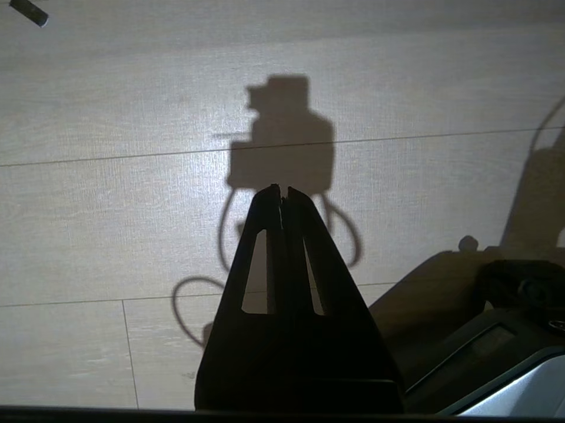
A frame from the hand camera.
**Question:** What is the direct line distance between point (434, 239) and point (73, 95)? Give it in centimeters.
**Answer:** Around 51.0 cm.

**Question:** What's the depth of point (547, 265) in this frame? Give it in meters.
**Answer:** About 0.471 m.

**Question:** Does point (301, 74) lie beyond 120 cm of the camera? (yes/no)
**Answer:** no

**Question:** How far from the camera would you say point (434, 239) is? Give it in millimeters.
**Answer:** The depth is 536 mm.

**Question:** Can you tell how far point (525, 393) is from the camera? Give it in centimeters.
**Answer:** Estimated at 30.1 cm.

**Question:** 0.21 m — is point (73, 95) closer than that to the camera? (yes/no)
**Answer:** no

